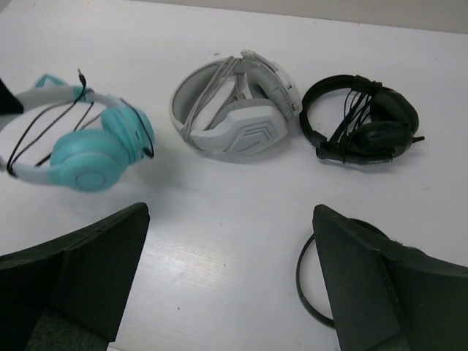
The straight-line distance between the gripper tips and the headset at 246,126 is twenty-eight centimetres.
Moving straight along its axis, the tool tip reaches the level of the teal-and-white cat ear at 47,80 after thirty centimetres.
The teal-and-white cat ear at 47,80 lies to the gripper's left.
